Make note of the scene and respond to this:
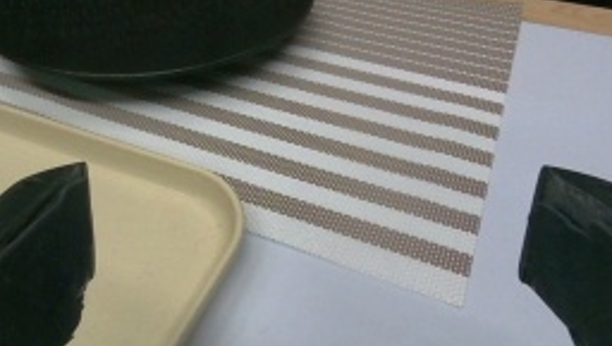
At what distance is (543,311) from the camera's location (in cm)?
19.2

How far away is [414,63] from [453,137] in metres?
0.071

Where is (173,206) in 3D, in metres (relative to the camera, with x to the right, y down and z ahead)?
(-0.056, 0.014, 0.213)

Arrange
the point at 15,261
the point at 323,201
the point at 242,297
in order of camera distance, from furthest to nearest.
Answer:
the point at 323,201 → the point at 242,297 → the point at 15,261

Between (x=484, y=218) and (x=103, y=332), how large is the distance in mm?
155

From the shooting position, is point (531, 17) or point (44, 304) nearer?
point (44, 304)

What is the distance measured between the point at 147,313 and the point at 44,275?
116mm

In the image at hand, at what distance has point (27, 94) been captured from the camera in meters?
0.270

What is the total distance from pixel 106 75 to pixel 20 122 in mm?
46

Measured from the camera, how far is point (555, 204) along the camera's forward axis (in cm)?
8.4

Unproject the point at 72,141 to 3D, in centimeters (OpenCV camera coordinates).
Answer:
(-10.7, -1.4, 22.8)

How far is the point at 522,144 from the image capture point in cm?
26.2

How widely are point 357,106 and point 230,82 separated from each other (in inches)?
2.82

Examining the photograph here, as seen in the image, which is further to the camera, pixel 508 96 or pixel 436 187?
pixel 508 96

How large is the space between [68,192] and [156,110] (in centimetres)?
20.1

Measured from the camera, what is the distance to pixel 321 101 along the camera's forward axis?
281 millimetres

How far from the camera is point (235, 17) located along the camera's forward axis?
0.324m

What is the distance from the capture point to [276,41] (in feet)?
0.919

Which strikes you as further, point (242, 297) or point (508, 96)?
point (508, 96)

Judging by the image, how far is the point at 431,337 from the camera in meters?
0.181

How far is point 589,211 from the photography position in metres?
0.078

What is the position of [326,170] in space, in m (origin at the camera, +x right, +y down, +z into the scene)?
(0.009, -0.001, 0.240)

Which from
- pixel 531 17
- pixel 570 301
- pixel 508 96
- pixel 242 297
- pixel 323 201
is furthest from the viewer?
pixel 531 17
